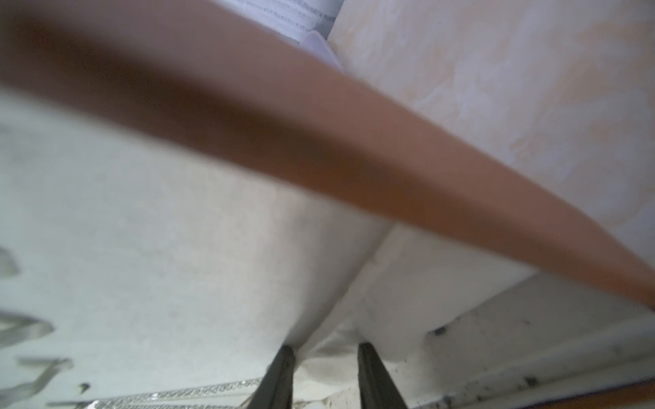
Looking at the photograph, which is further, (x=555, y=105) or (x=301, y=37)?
(x=301, y=37)

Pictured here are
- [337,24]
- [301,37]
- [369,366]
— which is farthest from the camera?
[301,37]

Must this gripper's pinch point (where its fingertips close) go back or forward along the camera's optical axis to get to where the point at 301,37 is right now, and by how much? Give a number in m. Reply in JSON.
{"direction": "forward", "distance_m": 0.155}

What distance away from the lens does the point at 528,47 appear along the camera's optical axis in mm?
110

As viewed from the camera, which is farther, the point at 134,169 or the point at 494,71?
the point at 494,71

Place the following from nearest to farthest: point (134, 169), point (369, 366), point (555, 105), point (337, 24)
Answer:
point (134, 169)
point (369, 366)
point (555, 105)
point (337, 24)

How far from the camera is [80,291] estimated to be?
0.060 m

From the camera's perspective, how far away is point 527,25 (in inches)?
4.34

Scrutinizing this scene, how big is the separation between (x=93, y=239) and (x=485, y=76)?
175mm

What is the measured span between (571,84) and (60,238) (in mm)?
181

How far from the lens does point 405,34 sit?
0.163 metres

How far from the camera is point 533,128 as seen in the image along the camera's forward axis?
0.356ft

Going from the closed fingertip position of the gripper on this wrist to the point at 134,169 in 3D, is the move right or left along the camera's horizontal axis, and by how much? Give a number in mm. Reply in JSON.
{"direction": "left", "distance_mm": 38}

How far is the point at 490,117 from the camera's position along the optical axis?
0.402ft

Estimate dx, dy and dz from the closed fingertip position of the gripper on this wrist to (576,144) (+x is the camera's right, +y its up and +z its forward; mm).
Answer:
(107, 80, 2)

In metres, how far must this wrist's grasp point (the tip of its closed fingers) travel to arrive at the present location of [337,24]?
0.261

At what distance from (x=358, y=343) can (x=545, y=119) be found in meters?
0.127

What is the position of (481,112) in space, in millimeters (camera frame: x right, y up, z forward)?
(86, 54, 125)

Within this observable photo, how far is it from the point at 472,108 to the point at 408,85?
0.049 meters

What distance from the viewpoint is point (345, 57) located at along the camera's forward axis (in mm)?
215

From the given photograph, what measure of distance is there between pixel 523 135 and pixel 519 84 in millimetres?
24

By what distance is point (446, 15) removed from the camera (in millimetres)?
141

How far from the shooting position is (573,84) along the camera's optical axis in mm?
98

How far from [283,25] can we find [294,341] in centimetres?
27.7

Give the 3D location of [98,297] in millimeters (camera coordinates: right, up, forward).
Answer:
(-62, -20, 63)

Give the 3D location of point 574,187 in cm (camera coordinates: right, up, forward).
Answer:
(10.7, 1.3, 9.7)

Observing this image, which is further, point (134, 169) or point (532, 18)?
point (532, 18)
